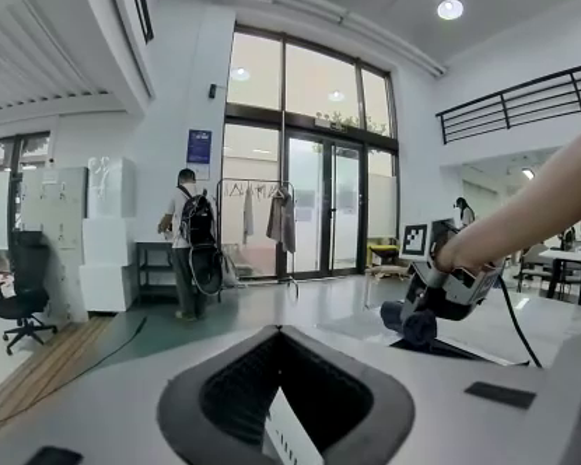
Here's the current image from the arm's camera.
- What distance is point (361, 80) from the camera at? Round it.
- 348cm.
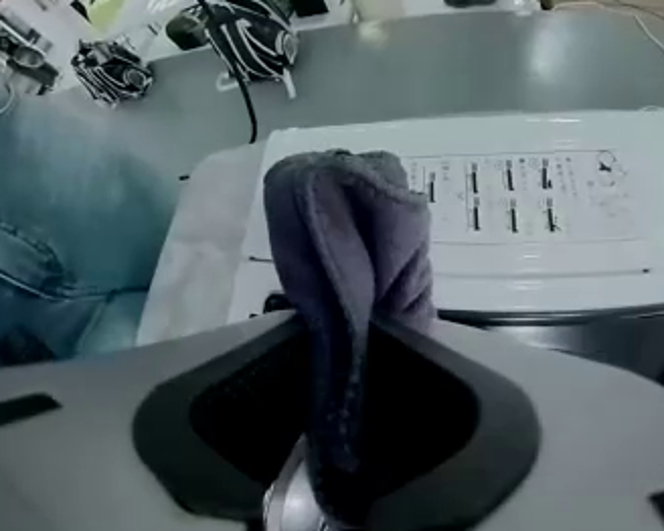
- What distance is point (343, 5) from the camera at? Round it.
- 114cm.
